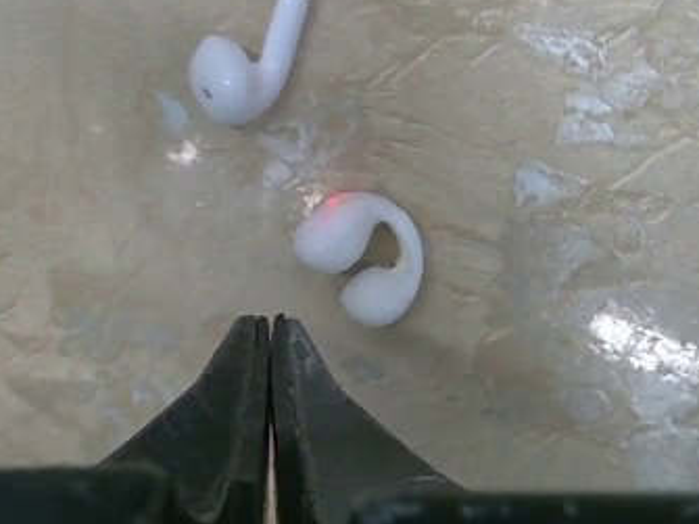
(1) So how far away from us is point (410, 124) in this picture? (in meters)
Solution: Depth: 0.167 meters.
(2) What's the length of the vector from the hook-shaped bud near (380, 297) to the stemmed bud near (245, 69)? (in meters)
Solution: Close to 0.053 meters.
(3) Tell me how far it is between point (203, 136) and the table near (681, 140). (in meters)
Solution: I'd say 0.095 meters.
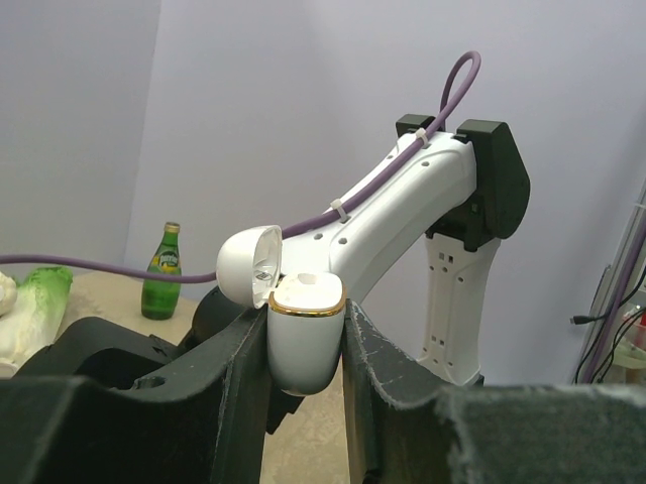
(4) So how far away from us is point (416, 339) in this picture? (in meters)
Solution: Depth: 0.807 meters.
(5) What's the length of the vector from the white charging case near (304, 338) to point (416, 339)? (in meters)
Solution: Close to 0.746 meters.
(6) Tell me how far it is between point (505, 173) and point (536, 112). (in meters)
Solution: I'd say 0.463 meters.
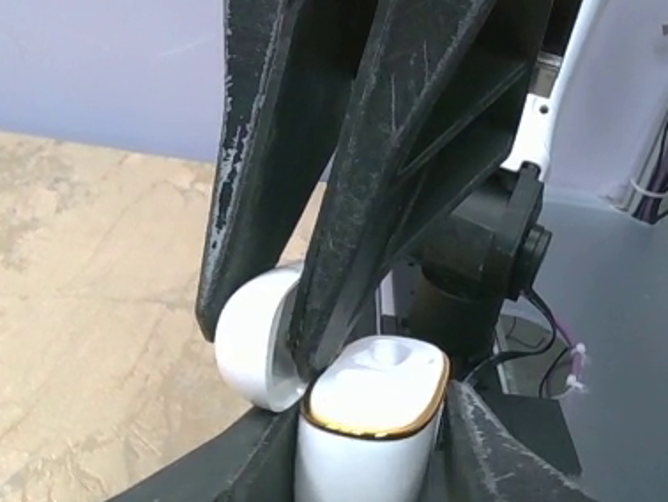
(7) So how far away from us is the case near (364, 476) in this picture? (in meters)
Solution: Depth: 0.110 meters.
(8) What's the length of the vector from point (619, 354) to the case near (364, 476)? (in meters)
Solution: Close to 0.466 meters.
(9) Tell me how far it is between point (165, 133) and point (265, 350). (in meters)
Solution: I'd say 0.644 meters.
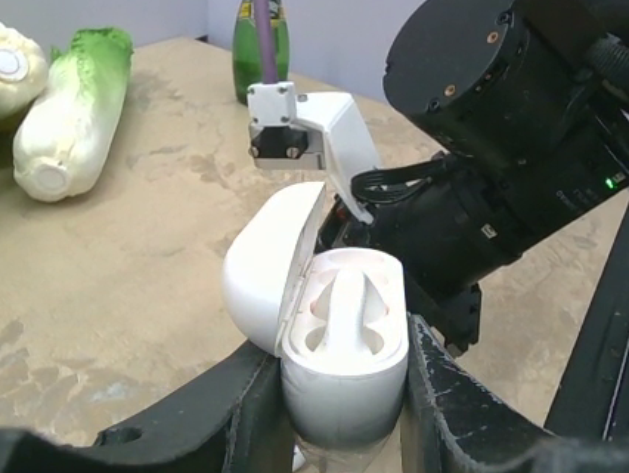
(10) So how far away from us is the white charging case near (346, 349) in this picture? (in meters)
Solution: Depth: 0.104 meters.
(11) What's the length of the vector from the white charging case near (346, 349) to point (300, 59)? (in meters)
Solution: Close to 0.836 meters.
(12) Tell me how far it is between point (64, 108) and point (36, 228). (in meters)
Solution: I'd say 0.110 meters.
